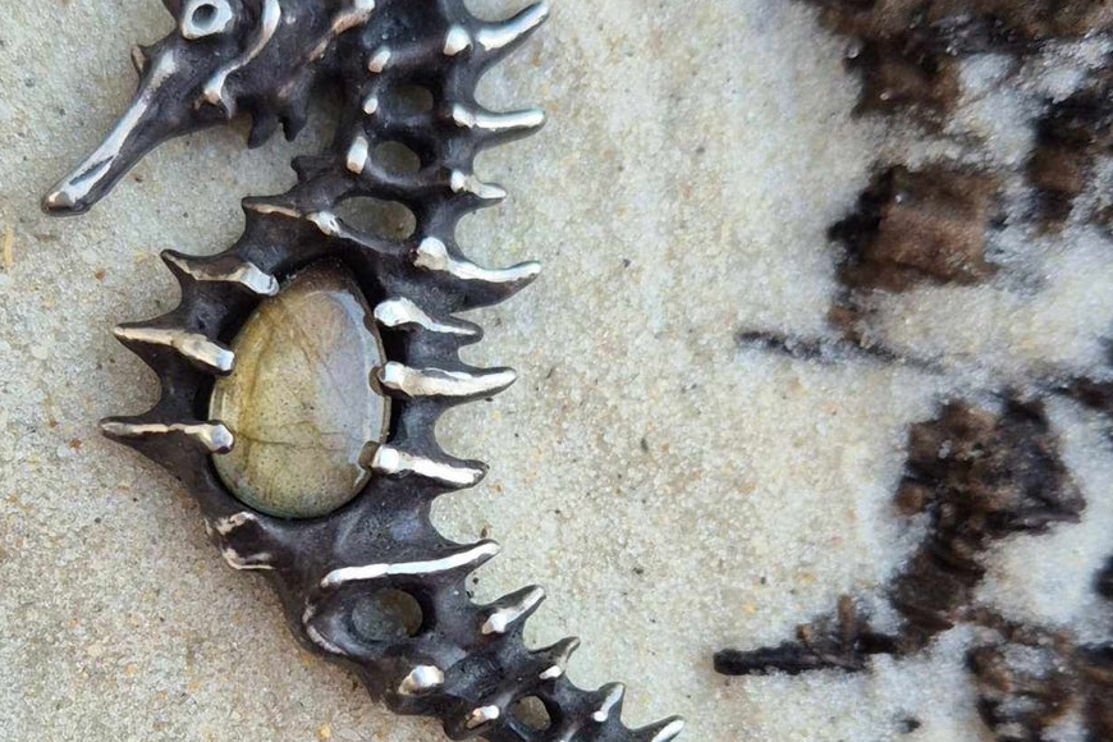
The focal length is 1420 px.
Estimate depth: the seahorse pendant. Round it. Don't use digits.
eight centimetres

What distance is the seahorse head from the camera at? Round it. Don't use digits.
seven centimetres

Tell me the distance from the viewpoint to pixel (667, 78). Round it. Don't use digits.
eight centimetres

